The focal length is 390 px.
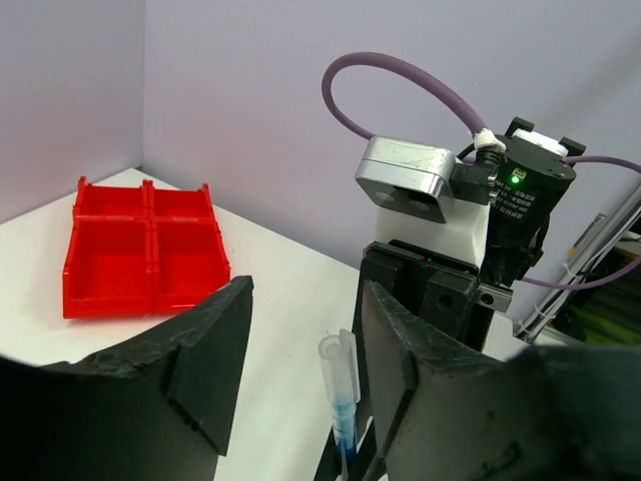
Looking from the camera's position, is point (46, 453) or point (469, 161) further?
point (469, 161)

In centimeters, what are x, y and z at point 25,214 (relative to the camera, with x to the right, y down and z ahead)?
(-55.9, -5.6, 73.8)

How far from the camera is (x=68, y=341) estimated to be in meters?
0.56

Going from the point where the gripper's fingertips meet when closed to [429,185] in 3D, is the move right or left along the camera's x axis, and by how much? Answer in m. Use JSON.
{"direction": "right", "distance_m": 0.052}

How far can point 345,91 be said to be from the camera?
75.3 centimetres

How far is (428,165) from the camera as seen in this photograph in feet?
0.56

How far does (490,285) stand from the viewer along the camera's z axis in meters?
0.20

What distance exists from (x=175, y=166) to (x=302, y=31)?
0.46m

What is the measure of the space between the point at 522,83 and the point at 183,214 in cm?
70.5

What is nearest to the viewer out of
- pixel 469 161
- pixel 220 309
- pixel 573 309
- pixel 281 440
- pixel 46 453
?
pixel 46 453

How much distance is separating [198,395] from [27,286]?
684mm

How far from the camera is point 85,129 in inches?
31.39

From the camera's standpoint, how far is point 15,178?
2.304 ft

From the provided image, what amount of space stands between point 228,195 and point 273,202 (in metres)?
0.12

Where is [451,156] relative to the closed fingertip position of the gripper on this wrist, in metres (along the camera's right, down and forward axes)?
(0.063, -0.055, 0.021)

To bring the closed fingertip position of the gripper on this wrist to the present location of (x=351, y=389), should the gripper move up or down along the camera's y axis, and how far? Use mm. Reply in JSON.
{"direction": "down", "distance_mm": 39}

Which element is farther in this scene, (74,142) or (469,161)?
(74,142)

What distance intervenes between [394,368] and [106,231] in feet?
2.34

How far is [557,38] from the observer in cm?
60.4

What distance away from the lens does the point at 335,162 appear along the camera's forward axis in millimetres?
828

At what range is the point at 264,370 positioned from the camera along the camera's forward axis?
0.61 meters

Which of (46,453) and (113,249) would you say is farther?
(113,249)

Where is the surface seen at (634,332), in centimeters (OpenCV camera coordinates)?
(213.5, 59.7, 264.5)

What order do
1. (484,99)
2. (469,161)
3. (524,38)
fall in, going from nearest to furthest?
(469,161)
(524,38)
(484,99)

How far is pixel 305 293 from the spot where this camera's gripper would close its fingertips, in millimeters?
632

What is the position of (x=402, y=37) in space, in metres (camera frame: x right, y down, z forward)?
(0.141, -0.358, 0.676)

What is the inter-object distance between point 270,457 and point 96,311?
1.075 ft
